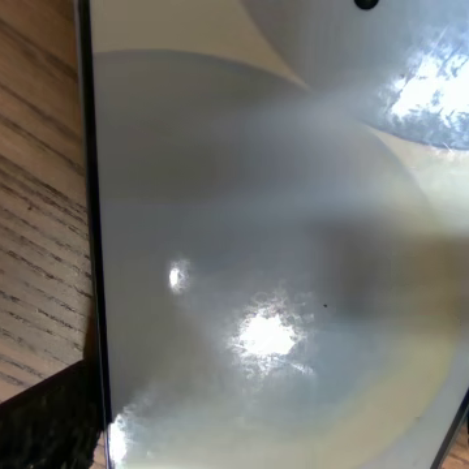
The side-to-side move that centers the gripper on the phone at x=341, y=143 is 0.9 cm right.
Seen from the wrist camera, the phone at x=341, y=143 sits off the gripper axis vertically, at 5.5 cm up.
